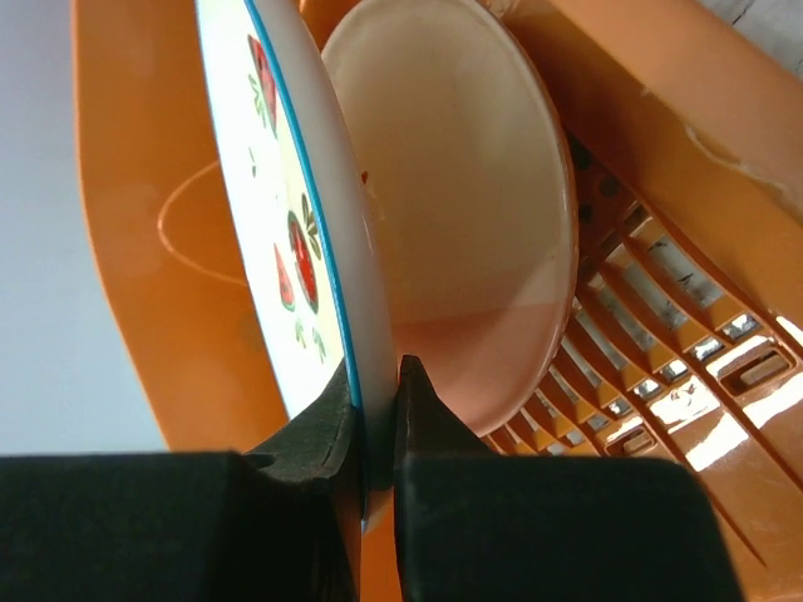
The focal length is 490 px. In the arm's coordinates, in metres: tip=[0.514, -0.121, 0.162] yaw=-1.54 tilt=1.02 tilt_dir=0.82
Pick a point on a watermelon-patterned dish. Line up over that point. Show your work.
Watermelon-patterned dish: pixel (310, 264)
Going straight down, the gripper lands at: (509, 329)
Gap right in the picture ≈ -0.039 m
Gap up in the picture ≈ 0.027 m
Picture right, in the arm's axes = (cos(yaw), sin(yaw)) = (cos(-1.54), sin(-1.54)) = (0.031, -1.000)
Picture up, in the arm's axes = (-sin(yaw), cos(yaw)) = (1.000, 0.031)
Move = gap right × picture right + gap up × picture up = -0.039 × (0.031, -1.000) + 0.027 × (1.000, 0.031) = (0.026, 0.040) m
Goal = tip + move = (0.514, -0.121) + (0.026, 0.040) = (0.540, -0.081) m
Distance to move = √(0.026² + 0.040²) = 0.048 m
Lined up already (within 0.02 m)? 0.048 ≥ 0.02, so no
